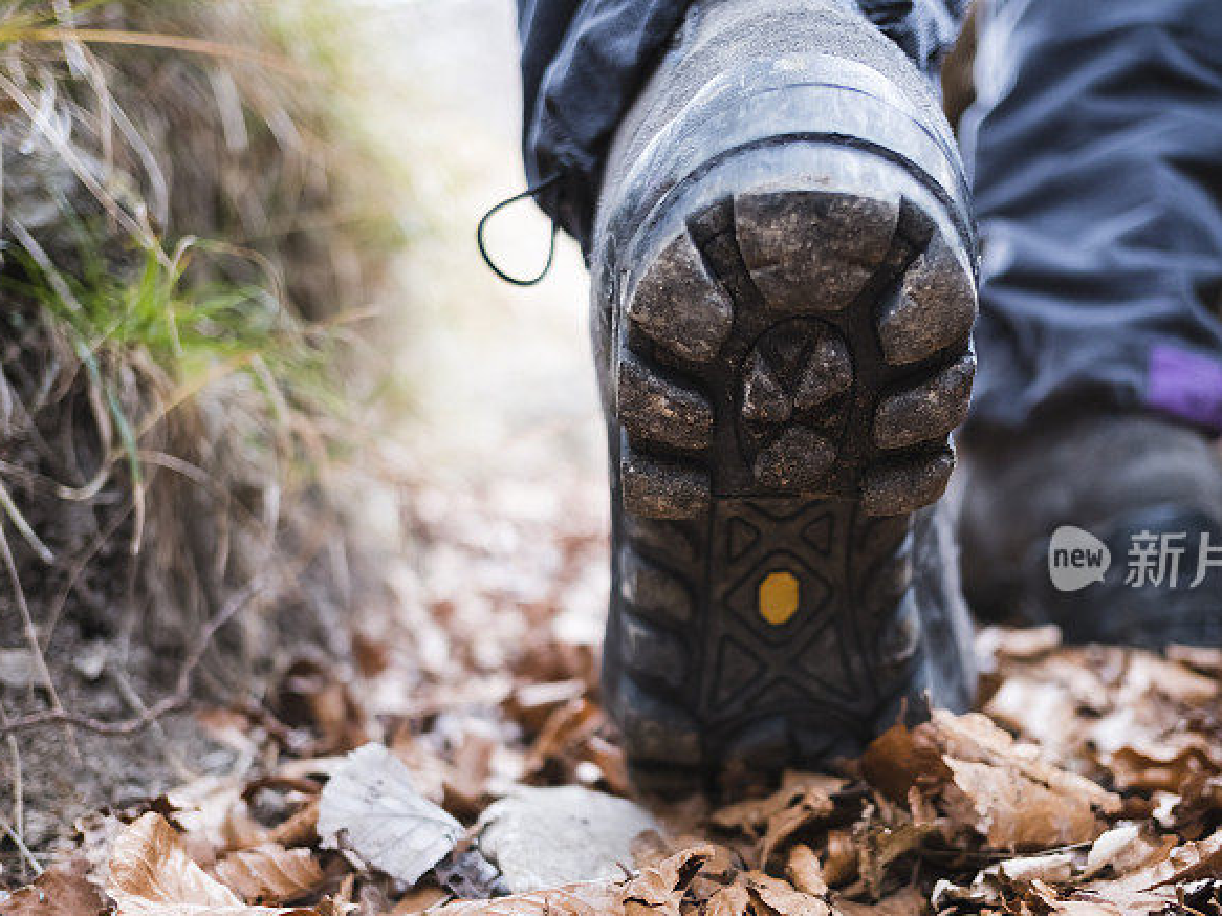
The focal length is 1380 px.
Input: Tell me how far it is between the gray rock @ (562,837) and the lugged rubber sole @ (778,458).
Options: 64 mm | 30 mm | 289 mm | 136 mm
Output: 136 mm
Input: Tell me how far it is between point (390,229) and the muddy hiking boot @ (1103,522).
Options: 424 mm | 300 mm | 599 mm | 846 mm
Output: 424 mm
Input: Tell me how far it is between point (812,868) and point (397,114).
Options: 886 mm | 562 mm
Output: 562 mm
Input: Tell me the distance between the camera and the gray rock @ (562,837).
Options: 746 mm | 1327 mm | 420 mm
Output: 420 mm
